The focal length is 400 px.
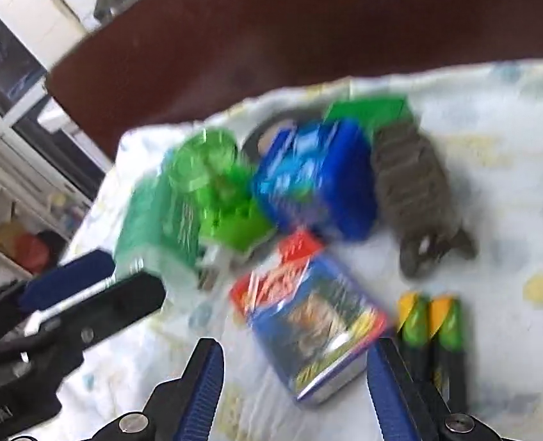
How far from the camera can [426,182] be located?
0.542ft

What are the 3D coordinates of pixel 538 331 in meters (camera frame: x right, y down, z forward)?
(0.116, 0.047, 0.138)

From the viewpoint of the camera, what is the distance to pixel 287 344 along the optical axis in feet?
0.610

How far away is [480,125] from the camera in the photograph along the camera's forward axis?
0.227 metres

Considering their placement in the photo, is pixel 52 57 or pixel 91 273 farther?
pixel 52 57

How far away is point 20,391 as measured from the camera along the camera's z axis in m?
0.091

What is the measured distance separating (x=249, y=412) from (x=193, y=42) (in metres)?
0.291

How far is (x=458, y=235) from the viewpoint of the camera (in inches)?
6.85

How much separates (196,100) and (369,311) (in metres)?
0.284

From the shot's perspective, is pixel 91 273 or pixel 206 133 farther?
pixel 206 133

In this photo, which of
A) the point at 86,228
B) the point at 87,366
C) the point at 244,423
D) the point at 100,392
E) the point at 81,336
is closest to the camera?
the point at 81,336

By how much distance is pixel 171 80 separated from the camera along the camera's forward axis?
36.3cm

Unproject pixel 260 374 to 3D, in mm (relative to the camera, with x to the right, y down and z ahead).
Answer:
(-7, 83, 201)

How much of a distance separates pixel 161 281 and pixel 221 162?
84mm

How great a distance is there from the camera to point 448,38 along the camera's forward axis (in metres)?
0.226

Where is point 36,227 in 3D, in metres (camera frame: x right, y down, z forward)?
(-1.421, 0.021, 2.076)

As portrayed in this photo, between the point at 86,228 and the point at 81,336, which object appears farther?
the point at 86,228

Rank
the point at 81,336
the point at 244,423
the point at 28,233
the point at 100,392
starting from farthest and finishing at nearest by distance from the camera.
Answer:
the point at 28,233 → the point at 100,392 → the point at 244,423 → the point at 81,336

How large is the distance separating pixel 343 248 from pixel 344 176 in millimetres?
49

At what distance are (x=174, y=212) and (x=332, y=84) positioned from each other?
0.512 ft

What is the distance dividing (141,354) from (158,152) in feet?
0.829

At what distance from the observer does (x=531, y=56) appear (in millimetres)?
205

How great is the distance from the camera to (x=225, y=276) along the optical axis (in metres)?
0.259
